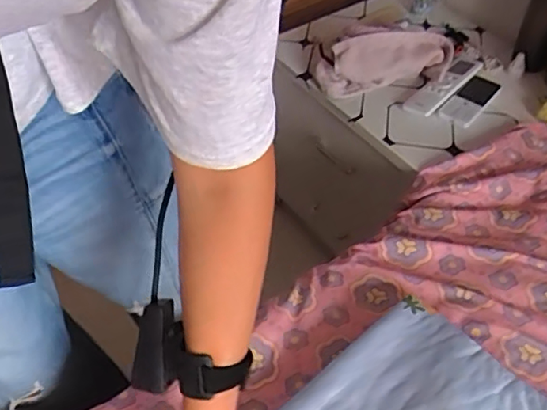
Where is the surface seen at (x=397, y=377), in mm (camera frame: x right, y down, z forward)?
(132, 183, 605)

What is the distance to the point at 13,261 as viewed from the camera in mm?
525

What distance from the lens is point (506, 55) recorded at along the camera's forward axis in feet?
3.476

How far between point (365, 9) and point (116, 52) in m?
0.906

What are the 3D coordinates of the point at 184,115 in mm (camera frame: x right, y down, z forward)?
(-50, -50, 319)

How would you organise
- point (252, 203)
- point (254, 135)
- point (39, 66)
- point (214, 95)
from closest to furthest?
point (214, 95) → point (254, 135) → point (252, 203) → point (39, 66)

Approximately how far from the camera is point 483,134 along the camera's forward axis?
0.909 m

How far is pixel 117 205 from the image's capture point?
1.998ft

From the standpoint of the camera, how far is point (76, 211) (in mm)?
568

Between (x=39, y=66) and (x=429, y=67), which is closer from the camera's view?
(x=39, y=66)

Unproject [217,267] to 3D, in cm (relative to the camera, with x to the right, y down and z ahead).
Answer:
(-3.8, 4.2, 38.9)

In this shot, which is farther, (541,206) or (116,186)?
(541,206)

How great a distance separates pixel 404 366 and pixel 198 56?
0.446 m

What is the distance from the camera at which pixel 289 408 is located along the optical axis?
0.596 metres

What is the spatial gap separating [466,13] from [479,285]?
656 mm

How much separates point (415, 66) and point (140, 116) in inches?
23.17

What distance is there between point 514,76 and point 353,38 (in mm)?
314

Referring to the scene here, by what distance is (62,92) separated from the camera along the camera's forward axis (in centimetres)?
45.6

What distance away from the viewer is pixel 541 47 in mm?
994

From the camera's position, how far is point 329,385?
61.5cm

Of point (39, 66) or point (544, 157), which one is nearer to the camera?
point (39, 66)

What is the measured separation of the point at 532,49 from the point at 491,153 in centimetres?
28.1

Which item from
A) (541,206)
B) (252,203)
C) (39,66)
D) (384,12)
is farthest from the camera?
(384,12)
